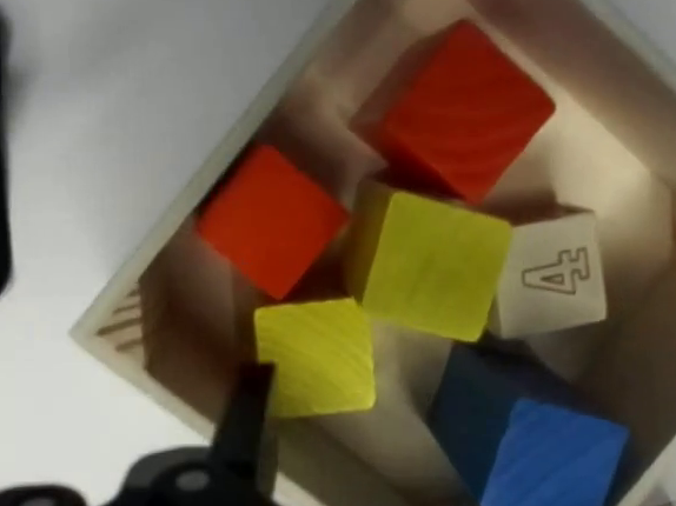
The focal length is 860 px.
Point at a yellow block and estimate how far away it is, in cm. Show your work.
Position in the image: (312, 332)
Edge pixels: (310, 303), (321, 413)
Span in the image = sqrt((321 - 310)**2 + (413 - 303)**2) = 111 px
True span ~ 2.9 cm
Distance from the camera = focal length * true span / span in the image = 860 * 2.9 / 111 = 22.5 cm
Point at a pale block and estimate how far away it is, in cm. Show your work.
Position in the image: (552, 294)
Edge pixels: (535, 222), (551, 331)
Span in the image = sqrt((551 - 535)**2 + (331 - 222)**2) = 110 px
True span ~ 3.0 cm
Distance from the camera = focal length * true span / span in the image = 860 * 3.0 / 110 = 23.5 cm
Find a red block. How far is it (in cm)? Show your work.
Position in the image: (270, 224)
Edge pixels: (233, 265), (307, 176)
Span in the image = sqrt((307 - 233)**2 + (265 - 176)**2) = 116 px
True span ~ 2.9 cm
Distance from the camera = focal length * true span / span in the image = 860 * 2.9 / 116 = 21.5 cm
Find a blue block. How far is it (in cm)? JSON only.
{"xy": [531, 450], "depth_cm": 20.4}
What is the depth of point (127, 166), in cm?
24.4
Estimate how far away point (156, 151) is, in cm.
24.4
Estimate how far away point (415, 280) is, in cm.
19.9
